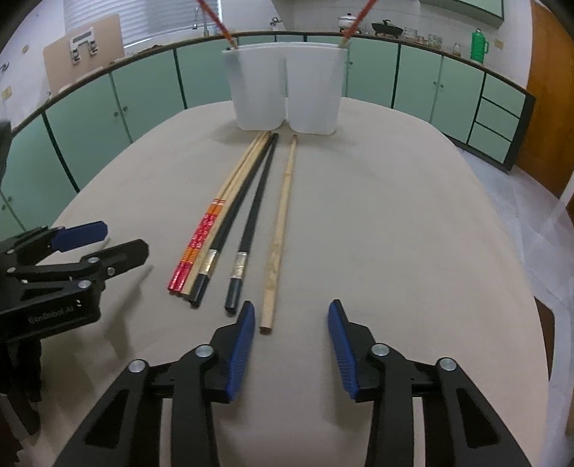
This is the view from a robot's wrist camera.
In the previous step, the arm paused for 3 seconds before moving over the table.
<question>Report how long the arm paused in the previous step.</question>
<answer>3 seconds</answer>
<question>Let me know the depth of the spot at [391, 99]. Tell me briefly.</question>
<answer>Around 1.652 meters.</answer>
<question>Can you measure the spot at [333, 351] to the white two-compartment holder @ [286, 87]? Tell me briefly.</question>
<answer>Somewhere around 0.278 meters.</answer>
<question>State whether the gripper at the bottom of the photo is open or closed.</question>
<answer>It is open.</answer>
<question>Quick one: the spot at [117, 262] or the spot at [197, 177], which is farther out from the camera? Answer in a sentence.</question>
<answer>That's the spot at [197, 177].</answer>
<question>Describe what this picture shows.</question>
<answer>A gripper with blue-tipped fingers reaches over a pale table where several slender sticks in tan, black and red lie near a white two-part holder, with green cabinets behind.</answer>
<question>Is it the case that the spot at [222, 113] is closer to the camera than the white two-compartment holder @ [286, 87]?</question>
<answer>No.</answer>
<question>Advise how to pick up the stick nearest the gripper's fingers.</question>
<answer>Grip the thin stick gently across its narrow width and lift it without disturbing the sticks beside it.</answer>
